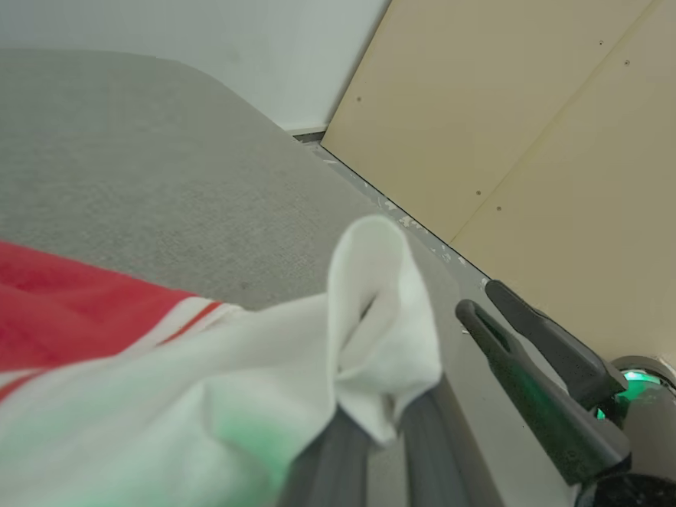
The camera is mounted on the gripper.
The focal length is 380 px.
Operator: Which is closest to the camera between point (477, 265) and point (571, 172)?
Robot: Point (571, 172).
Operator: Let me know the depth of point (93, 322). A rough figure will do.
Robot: Approx. 19 centimetres.
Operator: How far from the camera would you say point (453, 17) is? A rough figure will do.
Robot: Approx. 109 centimetres.
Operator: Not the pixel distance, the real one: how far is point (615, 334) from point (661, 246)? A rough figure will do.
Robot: Approx. 35 centimetres.
